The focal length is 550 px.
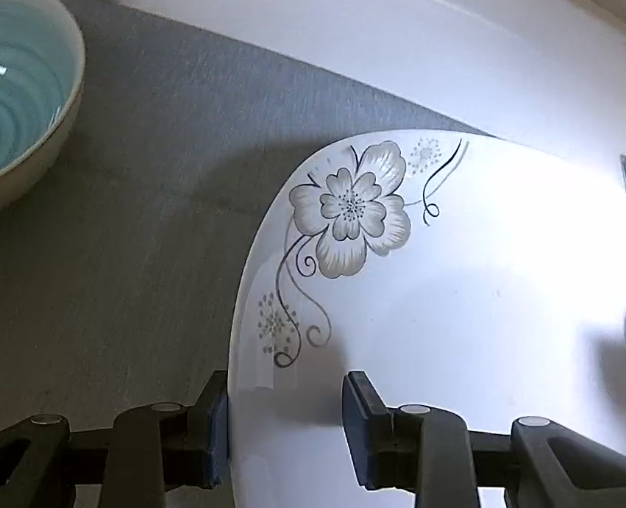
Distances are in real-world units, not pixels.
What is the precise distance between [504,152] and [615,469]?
15.8cm

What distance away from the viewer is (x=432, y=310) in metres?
0.193

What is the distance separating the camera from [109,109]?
0.250 m

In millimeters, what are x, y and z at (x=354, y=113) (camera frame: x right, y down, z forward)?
(23, -76, 290)

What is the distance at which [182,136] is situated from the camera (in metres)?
0.255

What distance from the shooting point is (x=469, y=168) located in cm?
20.6

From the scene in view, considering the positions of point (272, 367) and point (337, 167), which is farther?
point (337, 167)

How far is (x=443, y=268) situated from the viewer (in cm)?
19.9

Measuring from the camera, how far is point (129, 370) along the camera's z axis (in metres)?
0.204

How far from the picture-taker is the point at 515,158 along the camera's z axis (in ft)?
0.696

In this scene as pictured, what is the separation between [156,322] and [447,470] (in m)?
0.159

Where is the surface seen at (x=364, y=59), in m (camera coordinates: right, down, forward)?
(0.031, -0.115, 0.311)

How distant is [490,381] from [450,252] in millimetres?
50

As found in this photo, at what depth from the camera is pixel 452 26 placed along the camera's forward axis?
1.157 feet

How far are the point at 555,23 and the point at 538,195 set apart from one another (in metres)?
0.290

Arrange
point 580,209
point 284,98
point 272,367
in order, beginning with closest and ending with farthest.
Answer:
1. point 272,367
2. point 580,209
3. point 284,98

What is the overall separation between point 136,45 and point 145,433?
23.8 cm

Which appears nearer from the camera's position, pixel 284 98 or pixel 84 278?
pixel 84 278

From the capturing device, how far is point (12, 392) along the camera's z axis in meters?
0.186

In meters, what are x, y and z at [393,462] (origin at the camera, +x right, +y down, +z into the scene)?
(0.017, 0.043, 0.108)

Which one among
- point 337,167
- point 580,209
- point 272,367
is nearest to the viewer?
point 272,367

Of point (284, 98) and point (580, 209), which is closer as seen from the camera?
point (580, 209)

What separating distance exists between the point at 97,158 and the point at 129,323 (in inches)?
3.17
